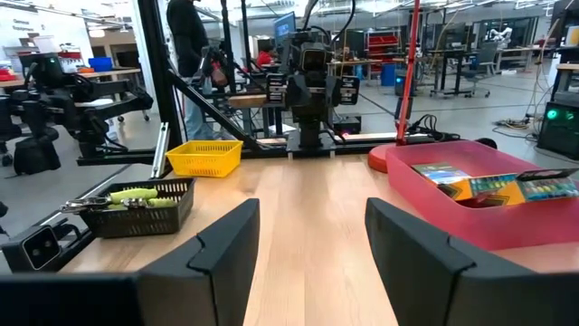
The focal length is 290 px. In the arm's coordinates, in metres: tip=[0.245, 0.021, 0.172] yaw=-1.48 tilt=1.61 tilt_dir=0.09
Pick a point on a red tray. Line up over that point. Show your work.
Red tray: at (527, 225)
Where the gripper would land: below the picture
Error right in the picture ≈ 0.270 m
Error up in the picture ≈ 0.212 m
Picture right, in the arm's axes = (cos(yaw), sin(yaw)) = (cos(-1.48), sin(-1.48)) = (0.091, -0.996)
Picture up, in the arm's axes = (-sin(yaw), cos(yaw)) = (0.996, 0.091)
Move = error right × picture right + error up × picture up = 0.270 × (0.091, -0.996) + 0.212 × (0.996, 0.091) = (0.236, -0.250) m
Goal = tip + move = (0.245, 0.021) + (0.236, -0.250) = (0.481, -0.229) m
Length of the move = √(0.236² + (-0.250)²) = 0.344 m
Lined up before the move (within 0.02 m)? 0.344 ≥ 0.02, so no
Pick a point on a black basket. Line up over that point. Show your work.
Black basket: at (133, 222)
Where the gripper would land: below the picture
Error right in the picture ≈ -0.250 m
Error up in the picture ≈ 0.285 m
Picture right, in the arm's axes = (cos(yaw), sin(yaw)) = (cos(-1.48), sin(-1.48)) = (0.091, -0.996)
Picture up, in the arm's axes = (-sin(yaw), cos(yaw)) = (0.996, 0.091)
Move = error right × picture right + error up × picture up = -0.250 × (0.091, -0.996) + 0.285 × (0.996, 0.091) = (0.261, 0.275) m
Goal = tip + move = (0.245, 0.021) + (0.261, 0.275) = (0.506, 0.296) m
Length of the move = √(0.261² + 0.275²) = 0.379 m
Lined up before the move (within 0.02 m)? 0.379 ≥ 0.02, so no
